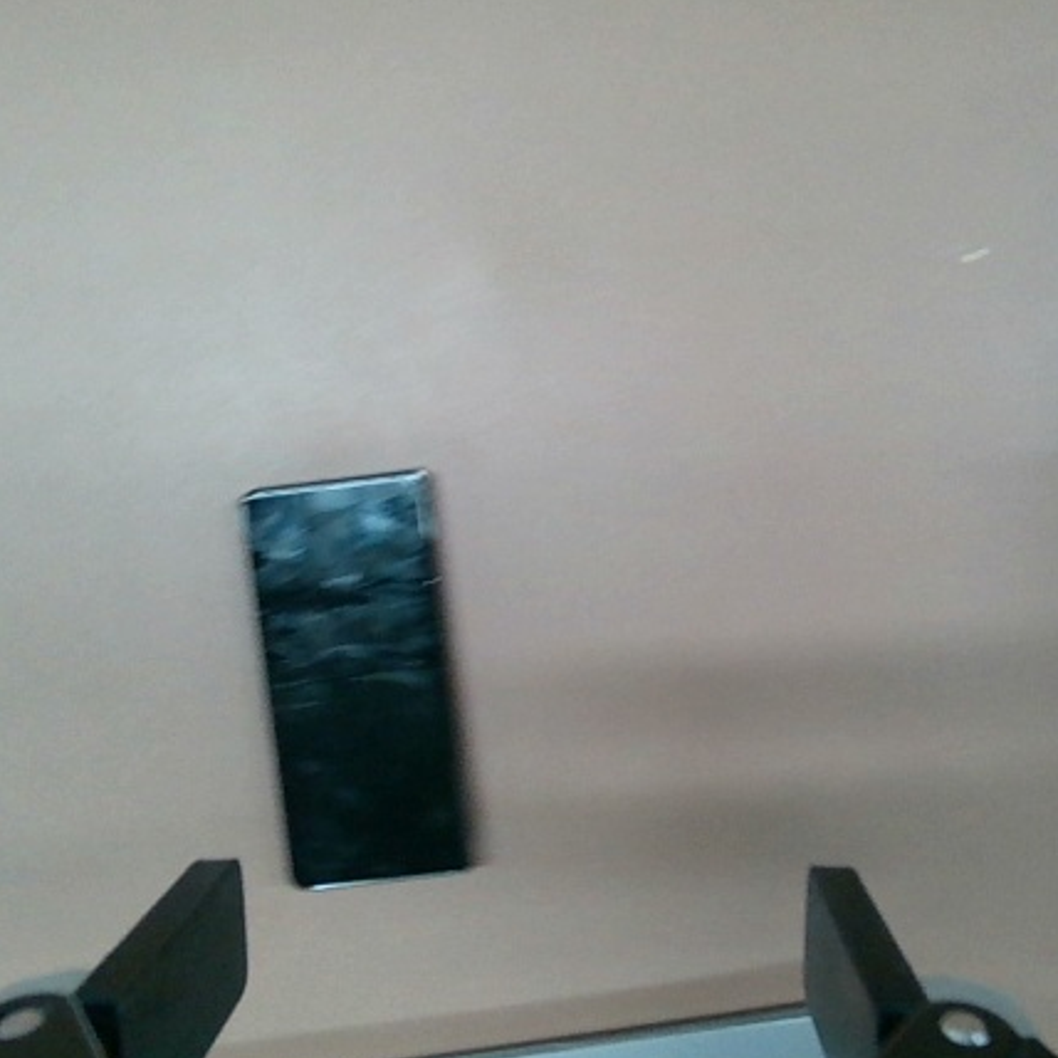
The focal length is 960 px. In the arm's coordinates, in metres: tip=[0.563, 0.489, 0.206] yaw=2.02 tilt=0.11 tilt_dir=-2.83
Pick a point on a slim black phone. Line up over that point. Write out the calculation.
Slim black phone: at (357, 661)
Where the gripper would land: (557, 687)
Offset right in the picture: about -0.078 m
Offset up in the picture: about 0.012 m
Picture right, in the arm's axes = (cos(yaw), sin(yaw)) = (cos(2.02), sin(2.02)) = (-0.434, 0.901)
Picture up, in the arm's axes = (-sin(yaw), cos(yaw)) = (-0.901, -0.434)
Move = offset right * picture right + offset up * picture up = -0.078 * (-0.434, 0.901) + 0.012 * (-0.901, -0.434) = (0.023, -0.075) m
New position = tip + move = (0.563, 0.489) + (0.023, -0.075) = (0.586, 0.414) m
Distance to move = sqrt(0.023^2 + (-0.075)^2) = 0.078 m
Lined up before moving (within 0.02 m)? 0.078 >= 0.02, so no
